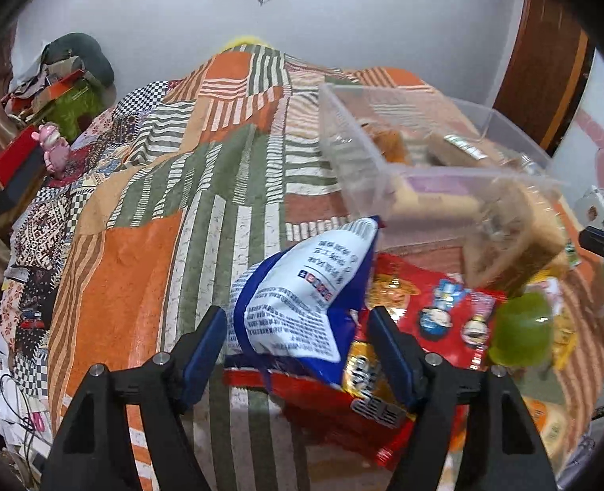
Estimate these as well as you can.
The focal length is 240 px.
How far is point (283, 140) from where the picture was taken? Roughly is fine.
27 cm
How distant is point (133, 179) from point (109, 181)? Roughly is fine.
5 cm
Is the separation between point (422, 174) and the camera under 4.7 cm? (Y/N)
N
